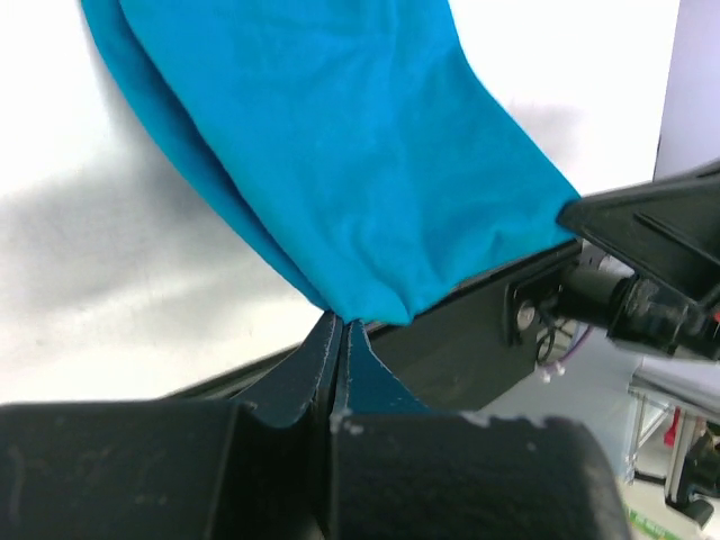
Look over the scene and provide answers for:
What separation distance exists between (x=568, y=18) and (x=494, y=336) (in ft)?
0.98

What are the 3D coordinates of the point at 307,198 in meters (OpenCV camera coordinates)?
(-0.028, -0.043, 0.247)

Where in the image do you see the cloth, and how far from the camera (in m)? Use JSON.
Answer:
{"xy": [338, 169], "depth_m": 0.261}

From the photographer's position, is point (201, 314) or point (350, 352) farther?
point (201, 314)

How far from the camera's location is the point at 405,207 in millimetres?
282

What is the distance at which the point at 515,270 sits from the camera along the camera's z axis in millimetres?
429

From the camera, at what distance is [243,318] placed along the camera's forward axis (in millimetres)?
263

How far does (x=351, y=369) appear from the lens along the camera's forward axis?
94mm

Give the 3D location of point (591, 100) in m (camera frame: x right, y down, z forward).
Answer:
(0.237, -0.177, 0.444)

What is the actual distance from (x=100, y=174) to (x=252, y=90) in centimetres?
8.4

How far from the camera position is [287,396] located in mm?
80

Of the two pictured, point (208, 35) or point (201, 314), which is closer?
point (208, 35)

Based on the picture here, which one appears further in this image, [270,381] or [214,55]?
[214,55]

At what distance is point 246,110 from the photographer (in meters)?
0.22

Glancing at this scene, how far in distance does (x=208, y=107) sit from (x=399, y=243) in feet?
0.44

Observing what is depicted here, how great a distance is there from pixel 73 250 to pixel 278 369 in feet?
0.52

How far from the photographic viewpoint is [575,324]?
52.5cm

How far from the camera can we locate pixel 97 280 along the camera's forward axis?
21.1 centimetres
